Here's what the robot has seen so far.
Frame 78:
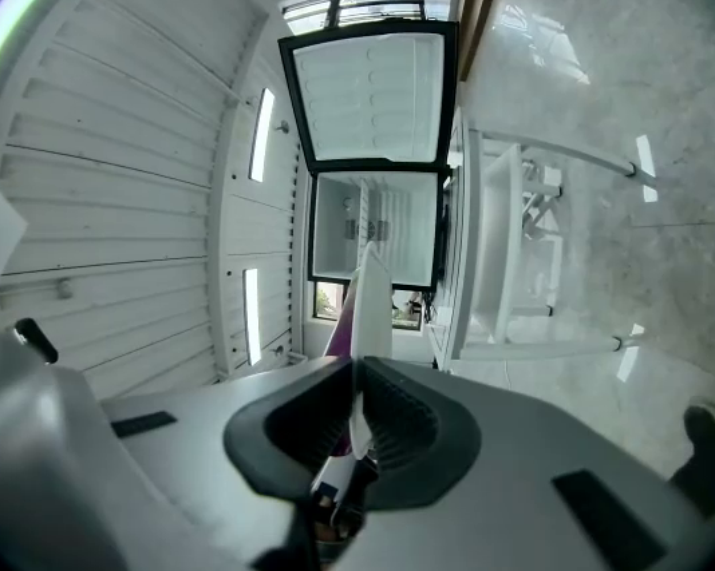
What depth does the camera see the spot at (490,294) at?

0.7 m

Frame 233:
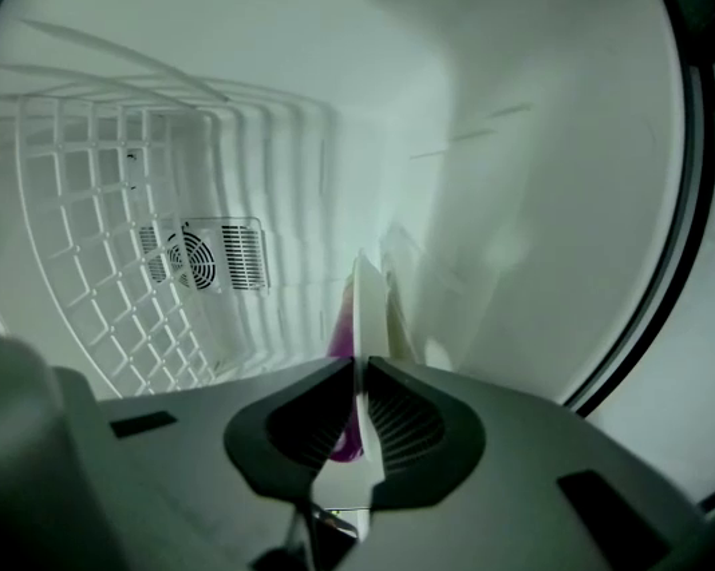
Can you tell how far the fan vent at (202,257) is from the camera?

0.2 m

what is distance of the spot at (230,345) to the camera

0.3 m

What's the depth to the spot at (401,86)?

0.1 m

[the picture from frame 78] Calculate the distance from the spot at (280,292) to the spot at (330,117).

3.3 m

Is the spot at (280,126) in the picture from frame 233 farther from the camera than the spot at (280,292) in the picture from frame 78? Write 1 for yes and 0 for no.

0

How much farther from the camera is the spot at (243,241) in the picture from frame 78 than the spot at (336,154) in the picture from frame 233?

2.2 m

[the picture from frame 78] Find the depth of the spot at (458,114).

0.4 m

